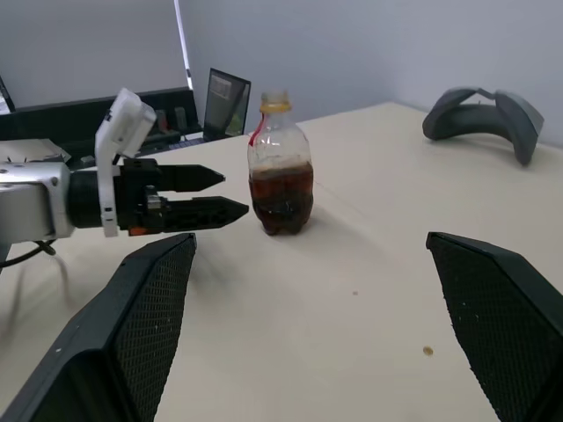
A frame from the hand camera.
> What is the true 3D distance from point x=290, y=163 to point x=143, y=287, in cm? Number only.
29.9
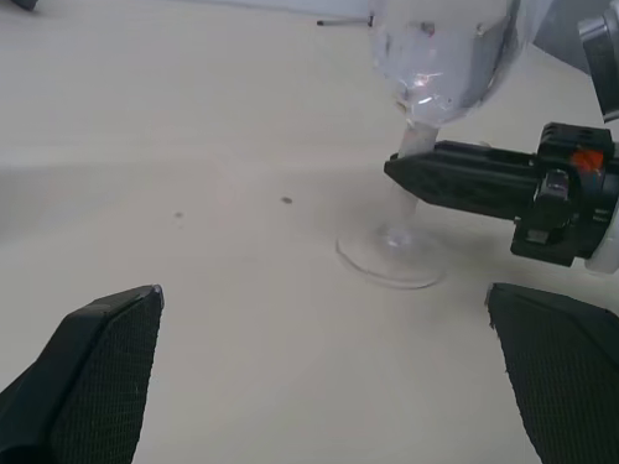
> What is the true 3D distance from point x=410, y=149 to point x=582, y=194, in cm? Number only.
8.1
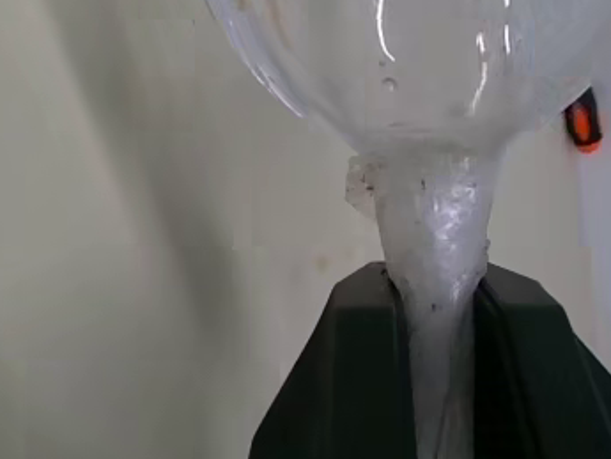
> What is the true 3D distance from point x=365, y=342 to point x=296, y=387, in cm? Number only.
0.8
